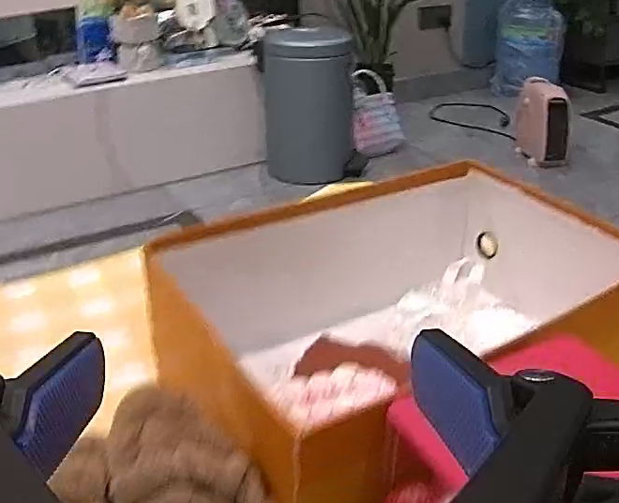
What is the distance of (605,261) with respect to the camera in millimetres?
464

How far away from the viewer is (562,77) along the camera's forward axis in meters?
2.770

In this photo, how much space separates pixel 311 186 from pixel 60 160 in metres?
0.656

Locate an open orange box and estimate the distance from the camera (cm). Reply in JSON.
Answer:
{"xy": [218, 349], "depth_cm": 35.3}

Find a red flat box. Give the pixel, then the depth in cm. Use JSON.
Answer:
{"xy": [598, 366], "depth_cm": 31.5}

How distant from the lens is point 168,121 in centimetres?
178.5

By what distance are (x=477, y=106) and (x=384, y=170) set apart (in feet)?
2.403

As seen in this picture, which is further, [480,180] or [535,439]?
[480,180]

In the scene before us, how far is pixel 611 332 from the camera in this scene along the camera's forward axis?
39.9 cm

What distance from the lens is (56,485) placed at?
0.331m

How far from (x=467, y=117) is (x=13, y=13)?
151.5 cm

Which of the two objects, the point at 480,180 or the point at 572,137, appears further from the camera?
the point at 572,137

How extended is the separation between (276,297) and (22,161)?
4.328 feet

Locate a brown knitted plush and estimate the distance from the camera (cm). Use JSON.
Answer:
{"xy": [161, 471], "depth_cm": 33.0}

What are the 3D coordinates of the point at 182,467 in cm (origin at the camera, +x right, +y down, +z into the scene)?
(-6.1, 10.8, 33.1)

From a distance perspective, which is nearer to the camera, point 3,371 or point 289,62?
point 3,371

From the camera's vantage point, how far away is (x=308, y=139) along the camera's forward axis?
1801mm

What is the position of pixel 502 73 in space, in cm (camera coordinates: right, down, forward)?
(74.7, -66.6, 256.3)

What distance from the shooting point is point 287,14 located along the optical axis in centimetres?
212.0

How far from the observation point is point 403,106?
2449 millimetres
